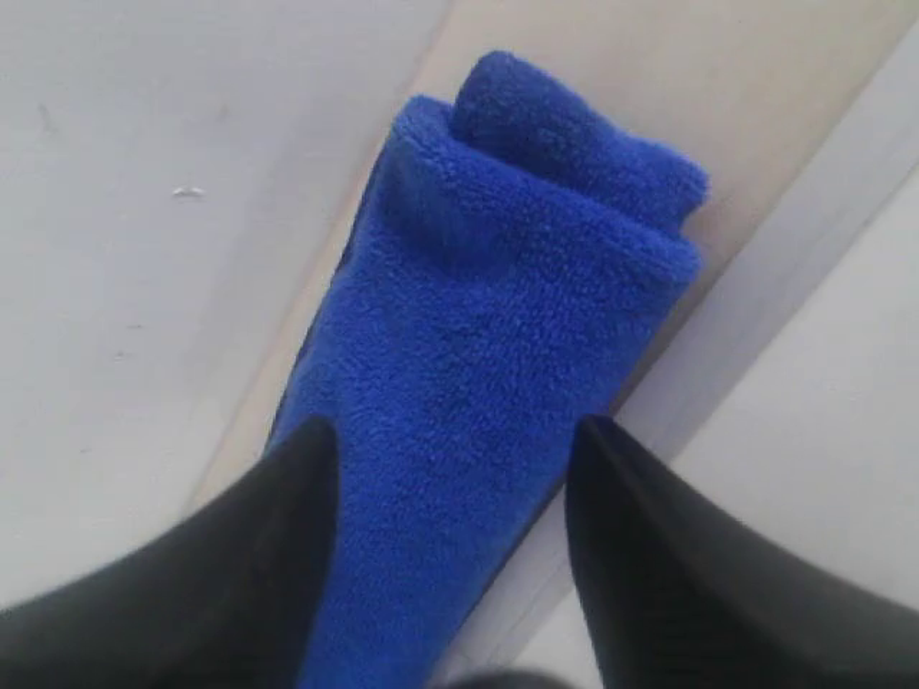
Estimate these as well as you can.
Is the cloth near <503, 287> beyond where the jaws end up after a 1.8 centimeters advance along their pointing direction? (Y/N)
Y
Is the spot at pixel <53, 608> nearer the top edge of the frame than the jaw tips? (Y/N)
N
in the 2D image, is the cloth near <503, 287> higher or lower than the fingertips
higher
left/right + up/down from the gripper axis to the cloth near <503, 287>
right by 0.8 centimeters, then up by 2.7 centimeters
